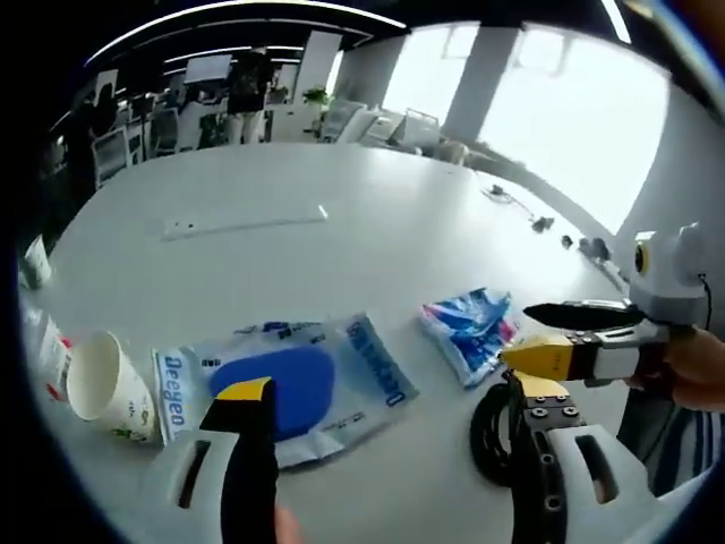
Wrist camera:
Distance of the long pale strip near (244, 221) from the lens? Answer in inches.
12.8 in
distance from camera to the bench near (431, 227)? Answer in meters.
0.464 m
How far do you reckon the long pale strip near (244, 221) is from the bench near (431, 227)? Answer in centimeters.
34.4 cm
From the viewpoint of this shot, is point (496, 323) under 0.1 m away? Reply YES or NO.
NO
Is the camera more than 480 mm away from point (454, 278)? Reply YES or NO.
NO
